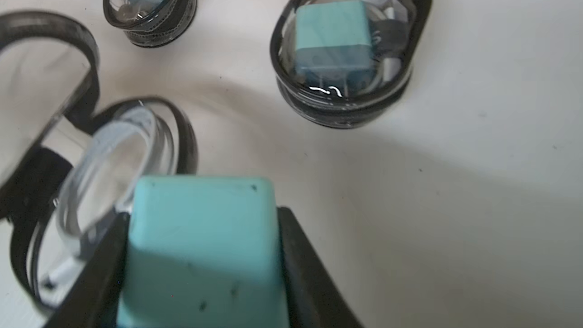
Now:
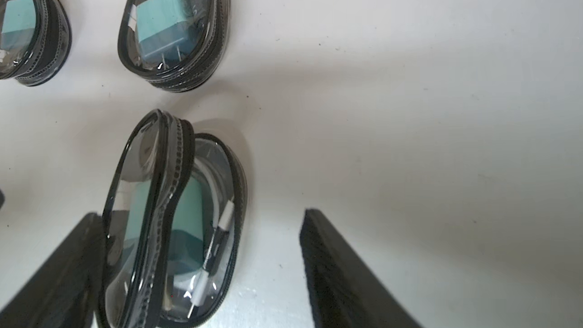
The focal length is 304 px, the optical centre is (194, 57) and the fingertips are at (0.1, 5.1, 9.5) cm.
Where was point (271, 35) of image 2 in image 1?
[471, 105]
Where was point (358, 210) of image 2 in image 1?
out of view
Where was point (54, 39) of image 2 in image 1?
[182, 7]
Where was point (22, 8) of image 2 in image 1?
out of view
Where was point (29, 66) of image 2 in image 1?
[150, 25]
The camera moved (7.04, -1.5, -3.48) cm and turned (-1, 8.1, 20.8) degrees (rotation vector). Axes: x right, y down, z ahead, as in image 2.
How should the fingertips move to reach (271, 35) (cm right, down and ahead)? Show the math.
In image 1: (471, 105)
Lens distortion: small
Without the rotation = (471, 105) rotated by (1, -8.1, -20.8) degrees = (400, 11)
Disparity in x = 400 − 271 = 129 px
Pixels from centre = 400 − 194 = 206 px
Depth = (focal length × move right − pixels from centre × move ahead) / disparity = (304 × 7.04 − 206 × (-3.48)) / 129 = (2140.16 − (-716.88)) / 129 = 2857.04 / 129 = 22.1 cm
Right of the camera = (x − centre x) × depth / focal length = (271 − 194) × 22.1 / 304 = 5.6 cm
Down from the camera = (y − centre y) × depth / focal length = (35 − 57) × 22.1 / 304 = -1.6 cm
From the fingertips = (right, down, depth) − fingertips = (5.6, -1.6, 22.1) − (0.1, 5.1, 9.5) = (5.5, -6.7, 12.6) cm
Would the fingertips close on that exact spot? no
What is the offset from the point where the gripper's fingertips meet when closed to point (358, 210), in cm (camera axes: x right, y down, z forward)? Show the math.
In image 1: out of view, so can't triangulate
Estimated depth ≈ 16.9 cm
Right of the camera ≈ 9.1 cm
Down from the camera ≈ 7.9 cm
From the fingertips = (right, down, depth) − fingertips = (9.1, 7.9, 16.9) − (0.1, 5.1, 9.5) = (9.0, 2.8, 7.4) cm
Would the fingertips close on that exact spot? no
